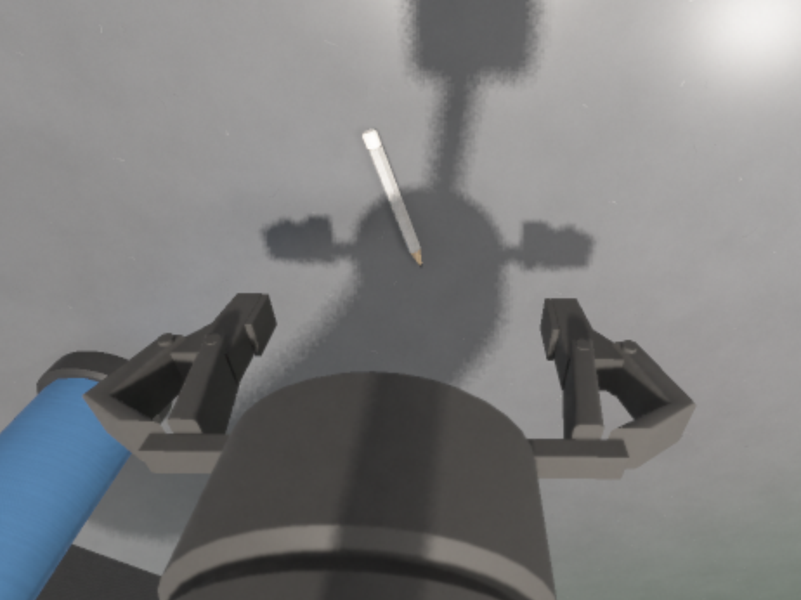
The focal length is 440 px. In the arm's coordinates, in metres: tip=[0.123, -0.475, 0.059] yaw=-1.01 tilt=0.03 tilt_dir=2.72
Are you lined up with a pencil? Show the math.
Pencil: pixel (392, 193)
Spot straight below the gripper: (428, 194)
Gap right in the image ≈ -0.018 m
Gap up in the image ≈ 0.004 m
Image right, in the arm's axes = (cos(yaw), sin(yaw)) = (cos(-1.01), sin(-1.01)) = (0.532, -0.847)
Image up, in the arm's axes = (-sin(yaw), cos(yaw)) = (0.847, 0.532)
Move = gap right · image right + gap up · image up = -0.018 · (0.532, -0.847) + 0.004 · (0.847, 0.532) = (-0.006, 0.017) m
Goal = tip + move = (0.123, -0.475) + (-0.006, 0.017) = (0.117, -0.458) m
Distance to move = √((-0.006)² + 0.017²) = 0.018 m
Lined up (within 0.02 m)? 0.018 < 0.02, so yes
